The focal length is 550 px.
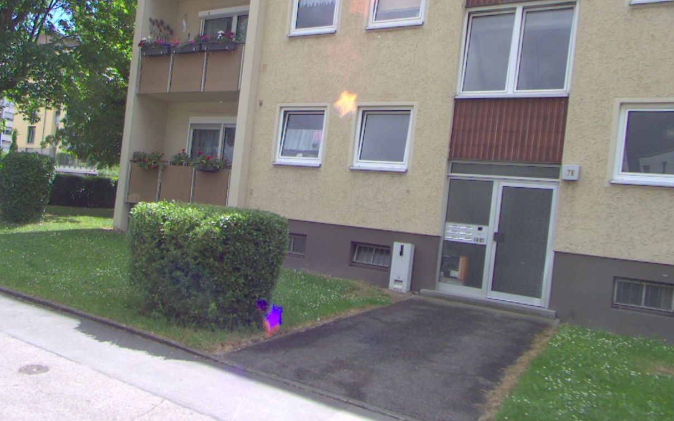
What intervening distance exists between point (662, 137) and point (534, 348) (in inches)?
167

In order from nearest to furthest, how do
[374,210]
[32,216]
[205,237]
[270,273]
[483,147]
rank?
[205,237]
[270,273]
[483,147]
[374,210]
[32,216]

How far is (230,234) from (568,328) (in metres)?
5.64

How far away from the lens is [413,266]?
10.5 meters

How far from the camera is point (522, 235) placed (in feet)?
32.5

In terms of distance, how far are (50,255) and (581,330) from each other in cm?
886

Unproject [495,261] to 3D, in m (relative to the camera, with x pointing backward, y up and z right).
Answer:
(-10.04, -0.87, 2.81)

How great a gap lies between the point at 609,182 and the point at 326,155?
5162mm

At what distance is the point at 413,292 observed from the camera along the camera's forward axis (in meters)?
10.3

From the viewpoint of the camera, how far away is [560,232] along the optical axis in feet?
31.0

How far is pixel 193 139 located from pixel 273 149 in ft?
11.7

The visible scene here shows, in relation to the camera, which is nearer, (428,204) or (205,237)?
(205,237)

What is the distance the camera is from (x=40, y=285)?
6685 mm

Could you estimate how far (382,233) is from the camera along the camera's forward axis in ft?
35.6

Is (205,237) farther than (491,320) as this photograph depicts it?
No

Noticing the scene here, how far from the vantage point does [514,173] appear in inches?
395

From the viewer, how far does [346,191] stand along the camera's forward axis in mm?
11275

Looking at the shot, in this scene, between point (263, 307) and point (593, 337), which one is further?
point (593, 337)

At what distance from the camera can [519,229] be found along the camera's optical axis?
992 cm

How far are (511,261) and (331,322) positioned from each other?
14.0 feet

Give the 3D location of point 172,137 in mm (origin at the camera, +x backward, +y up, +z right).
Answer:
(-14946, 1978, -4593)

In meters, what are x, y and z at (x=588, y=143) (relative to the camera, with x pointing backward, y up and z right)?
(-9.36, 1.04, 4.07)

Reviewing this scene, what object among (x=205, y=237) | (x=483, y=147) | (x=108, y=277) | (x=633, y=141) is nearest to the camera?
(x=205, y=237)
